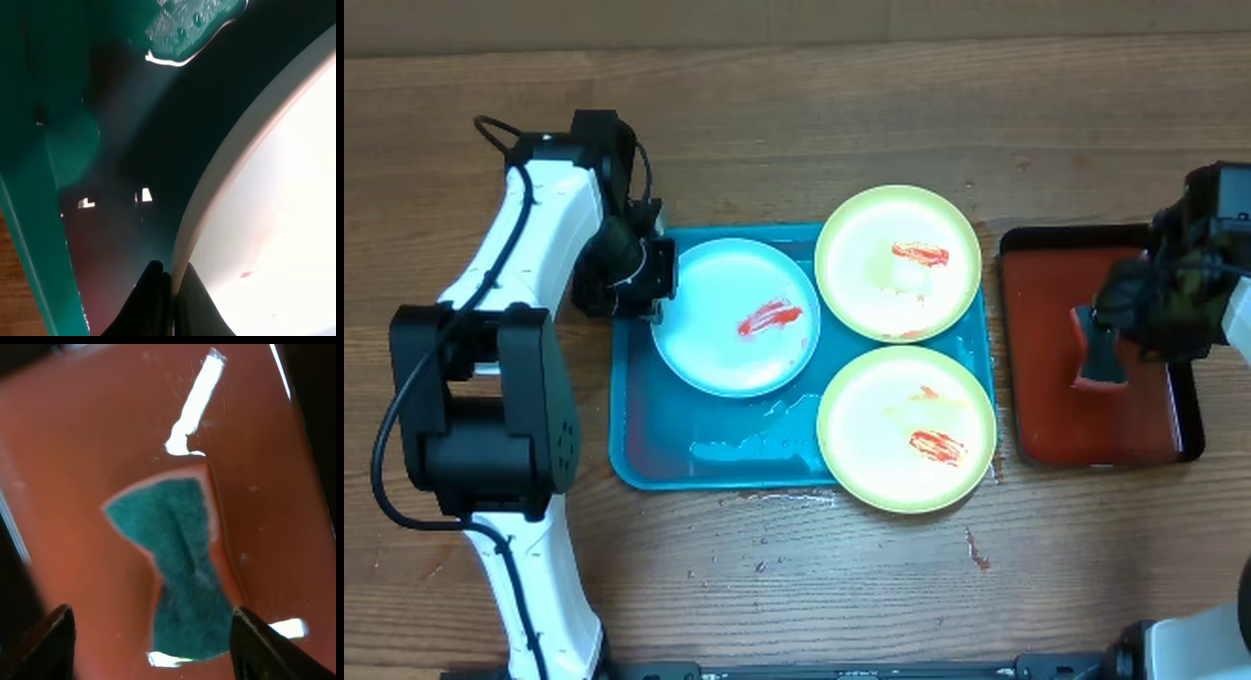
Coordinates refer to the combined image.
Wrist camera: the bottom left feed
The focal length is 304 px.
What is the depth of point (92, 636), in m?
0.188
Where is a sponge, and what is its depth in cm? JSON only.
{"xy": [176, 568], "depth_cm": 14.3}
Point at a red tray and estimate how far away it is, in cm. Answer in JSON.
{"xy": [89, 455], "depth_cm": 16.5}
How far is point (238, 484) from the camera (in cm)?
15.3
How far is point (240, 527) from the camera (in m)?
0.157
